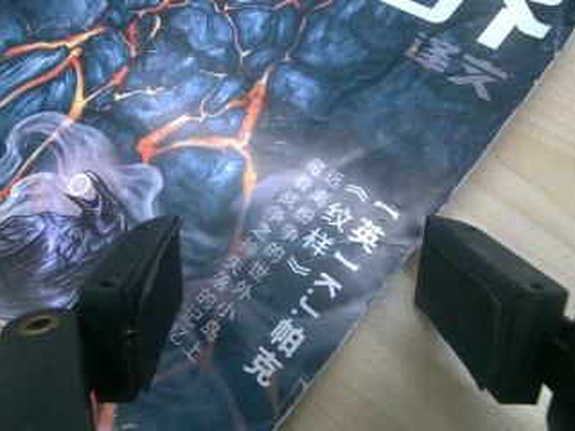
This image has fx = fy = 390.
Question: Report the depth value at the cover at (198, 108).
1: 25.7 cm
2: 54.2 cm
3: 12.2 cm
Answer: 3: 12.2 cm

Question: Estimate the camera's range to the spot at pixel (97, 232).
1: 11.1 cm
2: 20.7 cm
3: 71.4 cm
4: 38.4 cm
Answer: 1: 11.1 cm

Question: please estimate depth for the spot at pixel (563, 211)
1: 11.2 cm
2: 21.0 cm
Answer: 1: 11.2 cm

Question: Let me know the depth of the spot at pixel (26, 128).
1: 19.0 cm
2: 5.4 cm
3: 8.2 cm
4: 12.4 cm
Answer: 4: 12.4 cm

